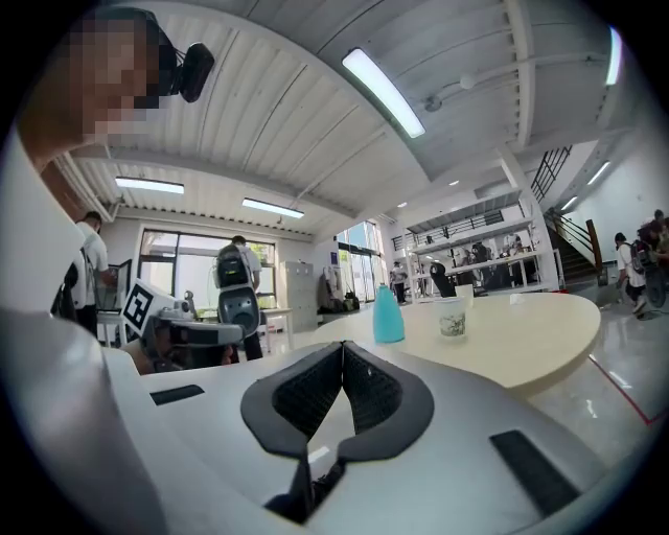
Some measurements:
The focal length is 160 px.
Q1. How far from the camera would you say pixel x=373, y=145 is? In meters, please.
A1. 1.97

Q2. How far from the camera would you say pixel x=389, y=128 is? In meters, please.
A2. 1.50

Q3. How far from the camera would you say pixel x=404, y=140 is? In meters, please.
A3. 1.75

